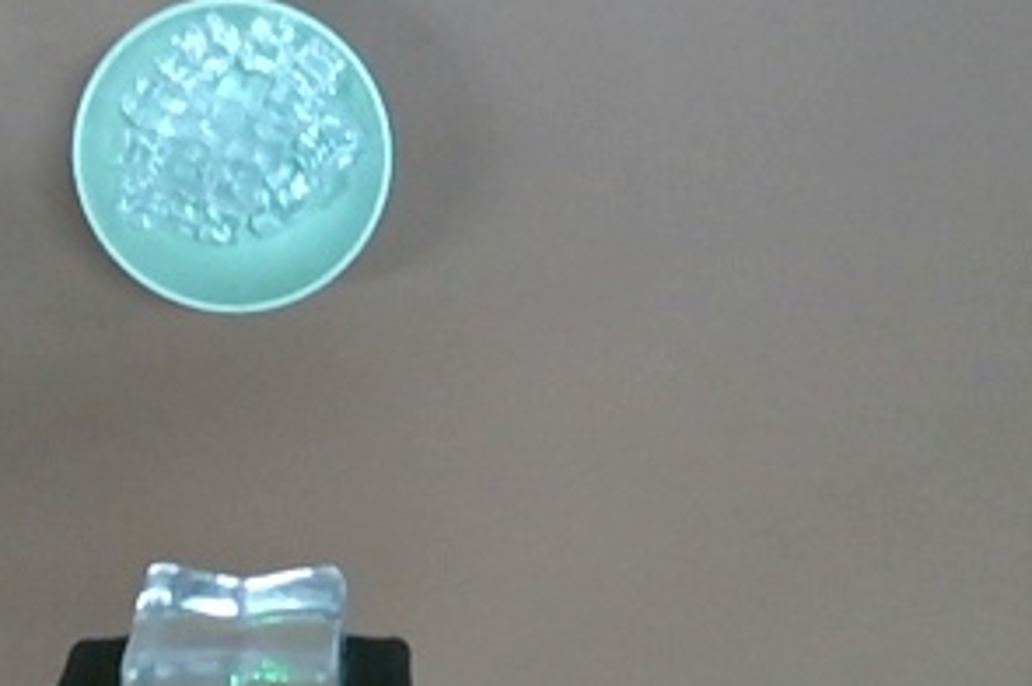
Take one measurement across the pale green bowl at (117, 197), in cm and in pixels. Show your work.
Real span ~ 13.7 cm
Opposite edges: (71, 155), (393, 155)
Apparent span = 393 - 71 = 322 px
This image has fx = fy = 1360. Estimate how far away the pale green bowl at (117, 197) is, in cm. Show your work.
Distance = focal length * real span / apparent span = 1360 * 13.7 / 322 = 57.9 cm
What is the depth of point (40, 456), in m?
0.65
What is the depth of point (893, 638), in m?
0.67
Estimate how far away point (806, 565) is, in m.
0.66
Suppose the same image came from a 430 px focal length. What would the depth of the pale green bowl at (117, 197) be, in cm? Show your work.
Distance = focal length * real span / apparent span = 430 * 13.7 / 322 = 18.3 cm
